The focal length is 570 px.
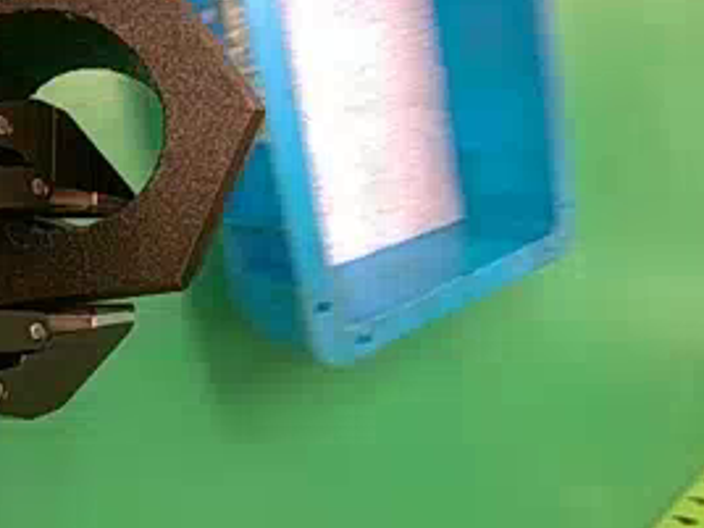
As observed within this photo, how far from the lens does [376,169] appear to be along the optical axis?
1.394 ft

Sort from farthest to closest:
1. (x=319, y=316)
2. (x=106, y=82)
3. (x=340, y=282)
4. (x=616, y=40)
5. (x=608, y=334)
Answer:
1. (x=608, y=334)
2. (x=616, y=40)
3. (x=340, y=282)
4. (x=106, y=82)
5. (x=319, y=316)

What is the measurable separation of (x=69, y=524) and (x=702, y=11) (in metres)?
0.889

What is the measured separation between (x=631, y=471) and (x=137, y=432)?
639mm

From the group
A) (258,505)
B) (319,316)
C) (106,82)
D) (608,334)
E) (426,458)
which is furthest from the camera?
(608,334)

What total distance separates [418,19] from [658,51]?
1.324ft

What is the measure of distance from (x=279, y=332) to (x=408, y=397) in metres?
0.187

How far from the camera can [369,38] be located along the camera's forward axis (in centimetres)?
40.8

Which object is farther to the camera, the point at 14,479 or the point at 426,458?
the point at 426,458

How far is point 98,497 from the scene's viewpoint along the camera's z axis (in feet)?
1.114

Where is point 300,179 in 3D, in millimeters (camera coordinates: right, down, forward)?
(-25, -42, 282)

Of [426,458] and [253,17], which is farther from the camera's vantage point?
[426,458]

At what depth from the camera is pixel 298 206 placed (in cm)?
28.3

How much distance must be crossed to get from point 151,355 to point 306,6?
246mm

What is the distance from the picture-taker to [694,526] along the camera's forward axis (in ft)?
2.486

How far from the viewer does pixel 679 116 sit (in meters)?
0.717

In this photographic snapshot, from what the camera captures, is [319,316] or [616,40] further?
[616,40]

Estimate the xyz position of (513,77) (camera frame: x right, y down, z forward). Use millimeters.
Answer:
(117, -135, 406)

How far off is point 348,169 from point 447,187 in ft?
0.338

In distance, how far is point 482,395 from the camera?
53.7cm

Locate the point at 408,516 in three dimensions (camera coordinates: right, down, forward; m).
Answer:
(0.049, 0.220, 0.493)

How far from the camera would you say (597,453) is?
2.198 feet

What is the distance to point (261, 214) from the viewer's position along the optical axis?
32.8 centimetres
